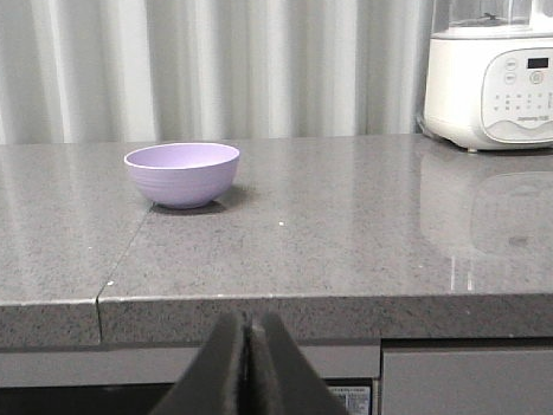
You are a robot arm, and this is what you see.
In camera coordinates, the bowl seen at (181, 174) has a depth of 61.5 cm.
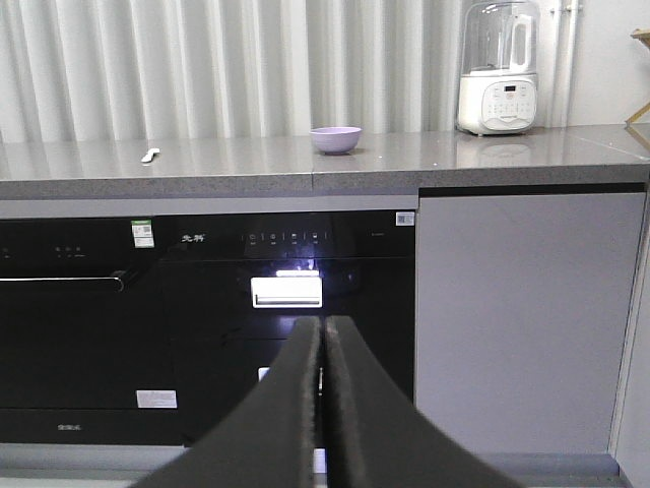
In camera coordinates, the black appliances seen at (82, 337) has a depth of 120.6 cm.
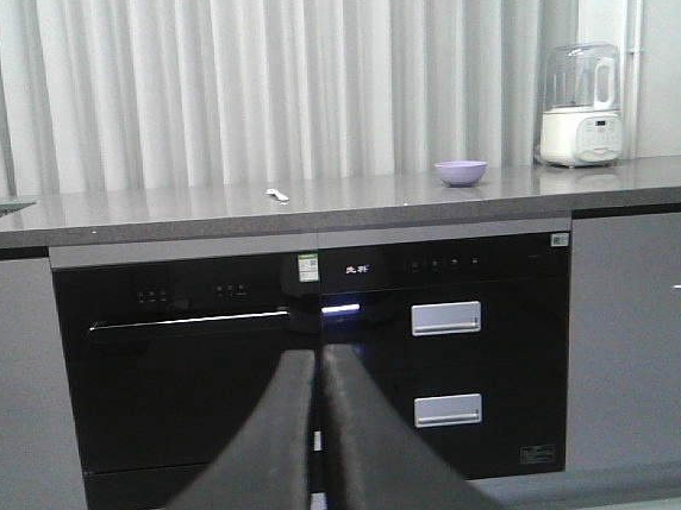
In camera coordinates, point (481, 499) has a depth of 6.9 cm.
